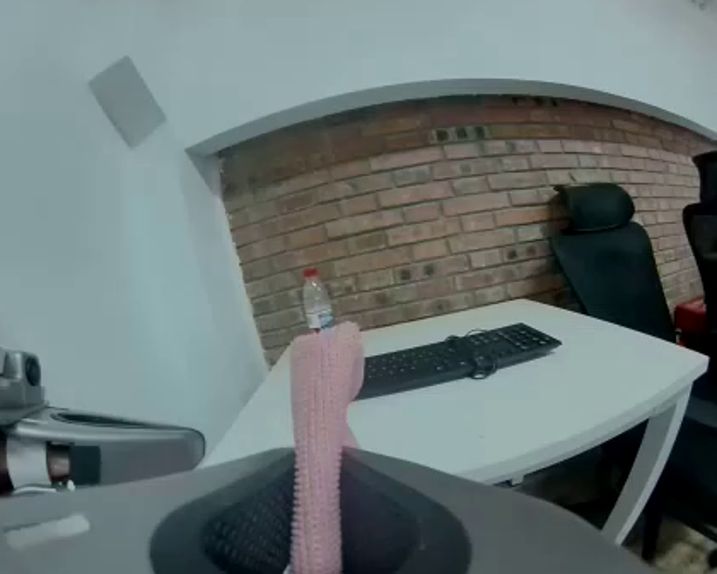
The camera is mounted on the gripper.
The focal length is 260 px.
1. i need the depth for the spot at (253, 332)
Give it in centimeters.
80.8 centimeters
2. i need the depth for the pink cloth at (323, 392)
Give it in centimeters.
9.0 centimeters
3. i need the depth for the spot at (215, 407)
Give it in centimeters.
58.1 centimeters
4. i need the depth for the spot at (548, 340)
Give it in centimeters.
41.6 centimeters
